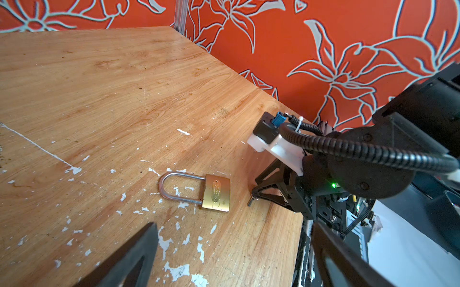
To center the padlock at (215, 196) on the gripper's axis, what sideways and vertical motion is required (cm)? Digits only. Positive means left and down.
(2.7, 11.2)
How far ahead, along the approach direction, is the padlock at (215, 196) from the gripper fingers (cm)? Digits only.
13.7
